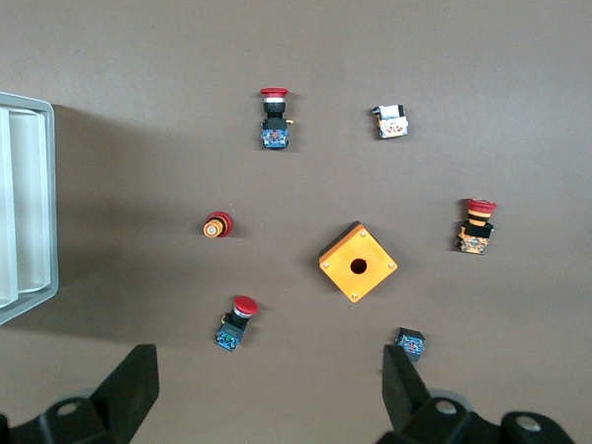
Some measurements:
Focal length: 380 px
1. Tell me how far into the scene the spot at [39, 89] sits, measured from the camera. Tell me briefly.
Estimated at 540 mm.
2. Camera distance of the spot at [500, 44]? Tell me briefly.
Somewhere near 506 mm.
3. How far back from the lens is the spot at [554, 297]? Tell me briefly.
About 565 mm from the camera.
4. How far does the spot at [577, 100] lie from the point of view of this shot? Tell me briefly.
The depth is 515 mm.
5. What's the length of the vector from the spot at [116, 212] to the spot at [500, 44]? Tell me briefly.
Straight line: 586 mm.
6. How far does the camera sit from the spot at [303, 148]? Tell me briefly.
That's 540 mm.
